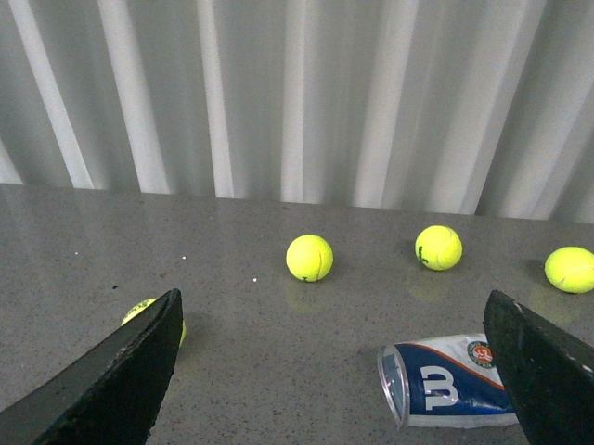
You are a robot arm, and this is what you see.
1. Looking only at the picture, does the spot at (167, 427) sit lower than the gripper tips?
yes
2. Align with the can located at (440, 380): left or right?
right
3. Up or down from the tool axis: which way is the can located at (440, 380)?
down
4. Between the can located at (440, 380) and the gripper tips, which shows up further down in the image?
the can located at (440, 380)
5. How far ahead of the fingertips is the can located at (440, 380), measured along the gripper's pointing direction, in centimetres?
14.5
